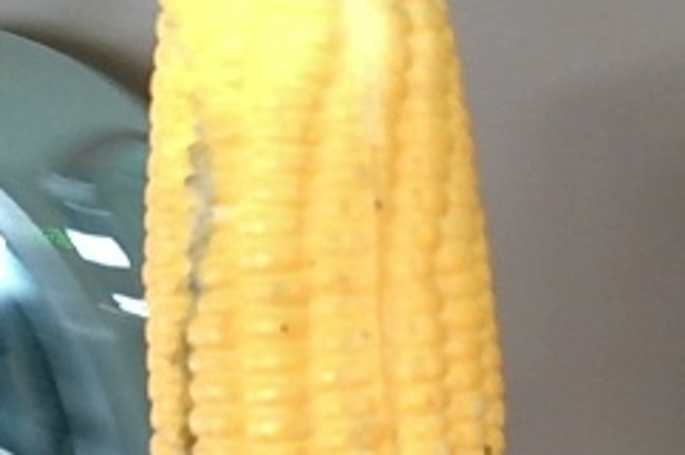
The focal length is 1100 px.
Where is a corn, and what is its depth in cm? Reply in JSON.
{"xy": [324, 354], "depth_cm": 13.7}
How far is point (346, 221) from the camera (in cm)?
13.7
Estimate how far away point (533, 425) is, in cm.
40.3
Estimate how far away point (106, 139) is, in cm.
35.0
